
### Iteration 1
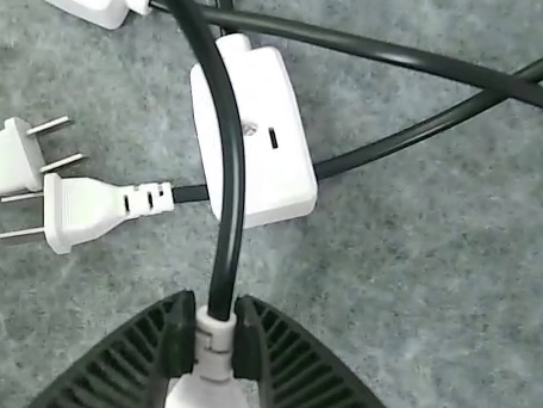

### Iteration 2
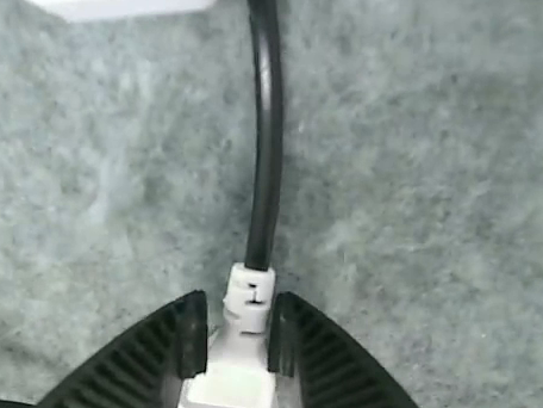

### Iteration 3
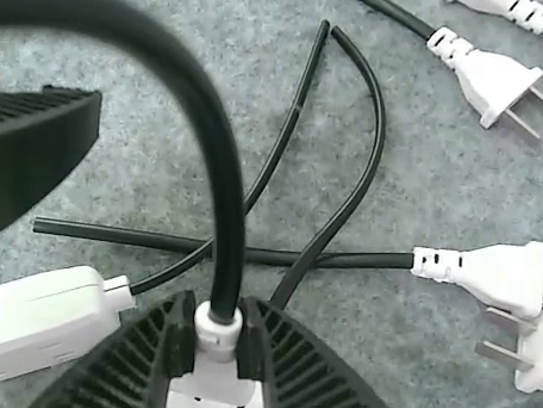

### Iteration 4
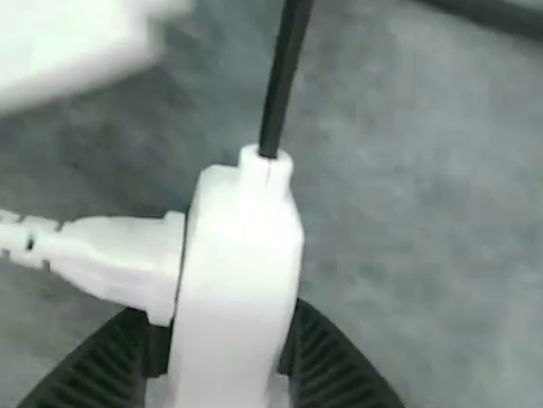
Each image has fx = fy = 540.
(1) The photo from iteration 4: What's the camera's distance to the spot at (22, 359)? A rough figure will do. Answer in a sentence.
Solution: Its depth is about 129 millimetres.
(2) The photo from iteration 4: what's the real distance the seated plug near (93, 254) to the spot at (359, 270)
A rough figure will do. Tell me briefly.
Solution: Straight line: 59 millimetres.
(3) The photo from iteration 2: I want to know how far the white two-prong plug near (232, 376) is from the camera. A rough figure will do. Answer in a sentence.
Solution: It's roughly 120 millimetres from the lens.
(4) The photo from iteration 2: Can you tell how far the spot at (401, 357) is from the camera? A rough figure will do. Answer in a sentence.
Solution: I'd estimate 131 millimetres.
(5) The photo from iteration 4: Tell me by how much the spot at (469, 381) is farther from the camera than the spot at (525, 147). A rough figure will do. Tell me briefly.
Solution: Around 20 millimetres, I think.
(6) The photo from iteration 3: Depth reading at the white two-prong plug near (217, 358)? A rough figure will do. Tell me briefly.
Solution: 117 millimetres, roughly.
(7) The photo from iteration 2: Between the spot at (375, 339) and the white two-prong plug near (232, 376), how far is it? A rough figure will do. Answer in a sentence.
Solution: My estimate is 35 millimetres.
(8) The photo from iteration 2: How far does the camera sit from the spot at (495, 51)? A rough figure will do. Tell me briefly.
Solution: 109 millimetres, roughly.
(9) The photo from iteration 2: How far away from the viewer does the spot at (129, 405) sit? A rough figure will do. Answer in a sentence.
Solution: That's 89 millimetres.
